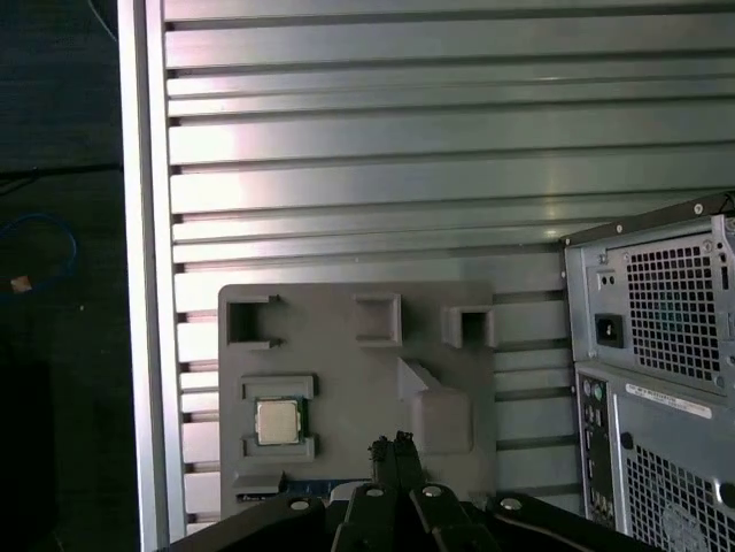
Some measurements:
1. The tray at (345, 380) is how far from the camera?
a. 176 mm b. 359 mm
b
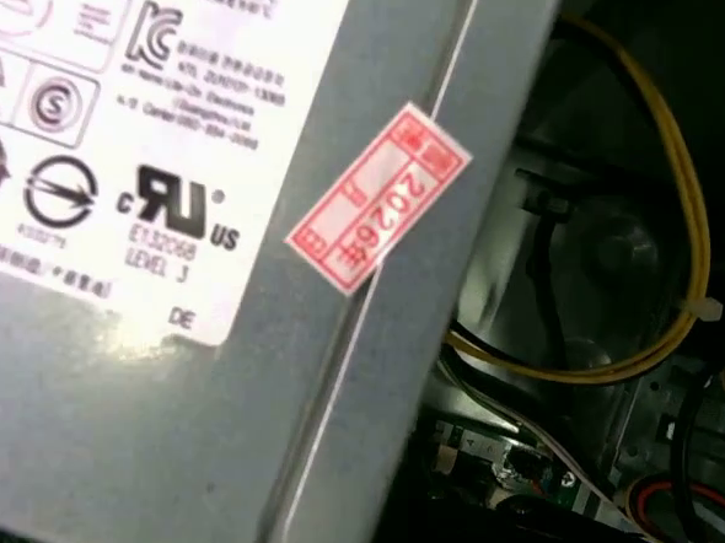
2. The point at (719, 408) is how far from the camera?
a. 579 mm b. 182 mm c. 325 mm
b
